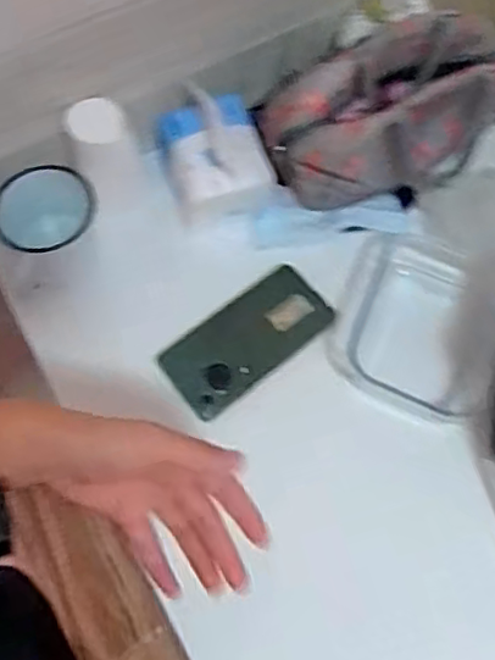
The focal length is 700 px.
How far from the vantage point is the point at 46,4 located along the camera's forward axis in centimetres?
54.0

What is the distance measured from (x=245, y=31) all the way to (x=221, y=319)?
29.9cm

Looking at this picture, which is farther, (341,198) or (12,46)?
(341,198)

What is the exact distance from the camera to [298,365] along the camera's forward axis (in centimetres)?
67.9

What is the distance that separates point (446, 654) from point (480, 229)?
1.198 feet

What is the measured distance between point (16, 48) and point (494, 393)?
0.50 metres

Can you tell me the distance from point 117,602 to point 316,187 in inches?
33.40

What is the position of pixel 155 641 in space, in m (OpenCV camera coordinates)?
(-0.156, 0.487, 1.250)

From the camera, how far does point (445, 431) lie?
66.8 centimetres

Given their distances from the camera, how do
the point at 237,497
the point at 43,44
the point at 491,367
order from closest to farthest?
the point at 237,497, the point at 43,44, the point at 491,367

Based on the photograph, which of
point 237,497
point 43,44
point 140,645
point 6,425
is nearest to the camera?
point 6,425

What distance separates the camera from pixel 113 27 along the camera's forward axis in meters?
0.59

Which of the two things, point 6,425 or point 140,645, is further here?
point 140,645

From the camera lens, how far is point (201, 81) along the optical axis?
2.361 ft

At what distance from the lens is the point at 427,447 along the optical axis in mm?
667

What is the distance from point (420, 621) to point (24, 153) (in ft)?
1.73

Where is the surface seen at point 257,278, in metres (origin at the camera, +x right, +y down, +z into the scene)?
(0.009, -0.055, 0.740)

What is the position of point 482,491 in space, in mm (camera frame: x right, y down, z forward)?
(194, 129, 659)

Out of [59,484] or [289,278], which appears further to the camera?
[289,278]

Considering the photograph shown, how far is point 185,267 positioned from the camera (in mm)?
732

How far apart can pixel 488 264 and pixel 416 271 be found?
0.225 ft

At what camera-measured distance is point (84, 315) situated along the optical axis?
2.326 feet

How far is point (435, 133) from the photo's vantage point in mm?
687
